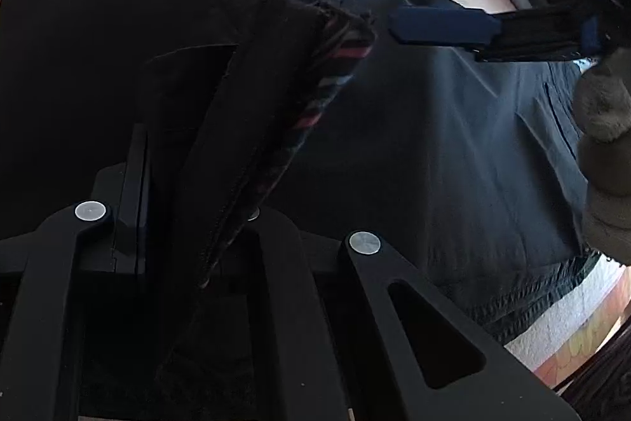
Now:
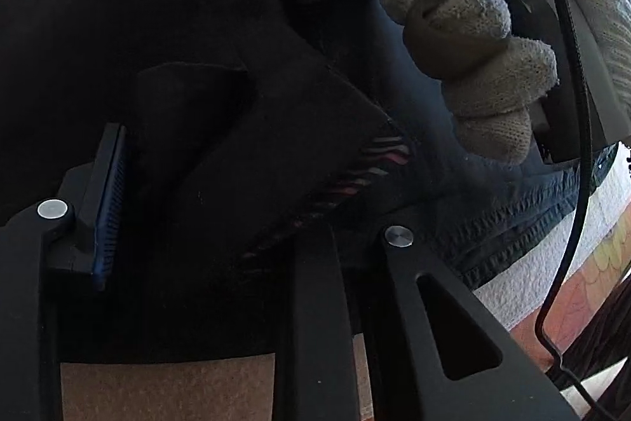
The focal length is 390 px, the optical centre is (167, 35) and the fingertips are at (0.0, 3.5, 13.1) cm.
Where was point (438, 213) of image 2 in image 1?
[456, 297]
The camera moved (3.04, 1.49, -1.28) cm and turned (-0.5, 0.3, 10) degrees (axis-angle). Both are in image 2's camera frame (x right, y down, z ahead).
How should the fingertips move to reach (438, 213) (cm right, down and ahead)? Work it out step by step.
Match in image 1: (456, 297)
Lens distortion: too large to triangulate
Estimated depth ~ 11.7 cm
Right of the camera ~ 10.9 cm
Down from the camera ~ 7.2 cm
Offset = (right, down, depth) - fingertips = (10.9, 7.2, 11.7) - (0.0, 3.5, 13.1) = (10.9, 3.7, -1.4) cm
Between the fingers? no
